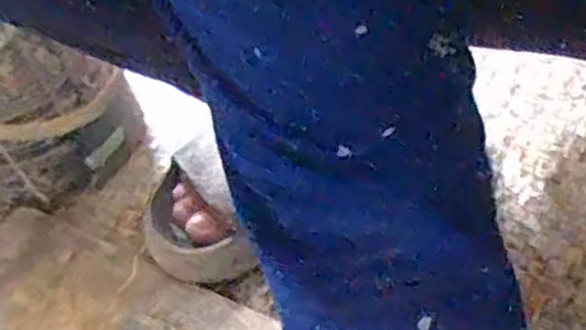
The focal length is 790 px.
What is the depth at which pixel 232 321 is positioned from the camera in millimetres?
557

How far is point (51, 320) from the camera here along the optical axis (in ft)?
1.913

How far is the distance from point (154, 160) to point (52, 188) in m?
0.083

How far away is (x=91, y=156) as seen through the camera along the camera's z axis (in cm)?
65.1

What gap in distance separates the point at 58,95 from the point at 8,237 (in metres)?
0.124

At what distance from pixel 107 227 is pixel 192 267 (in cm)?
9.4

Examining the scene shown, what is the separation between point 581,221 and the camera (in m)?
0.584

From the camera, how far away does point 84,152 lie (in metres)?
0.651

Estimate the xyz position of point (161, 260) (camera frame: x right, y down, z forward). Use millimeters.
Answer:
(-93, 70, 582)

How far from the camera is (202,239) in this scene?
596 mm

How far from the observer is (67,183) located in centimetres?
65.3

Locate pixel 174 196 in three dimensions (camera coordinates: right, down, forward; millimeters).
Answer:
(-88, 25, 614)

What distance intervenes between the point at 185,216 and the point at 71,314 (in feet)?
0.351

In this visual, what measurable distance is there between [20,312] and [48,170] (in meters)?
0.114

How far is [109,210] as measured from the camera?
651 mm

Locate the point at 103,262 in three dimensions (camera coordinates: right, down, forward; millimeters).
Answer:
(-142, 75, 616)

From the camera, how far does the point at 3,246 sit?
633mm
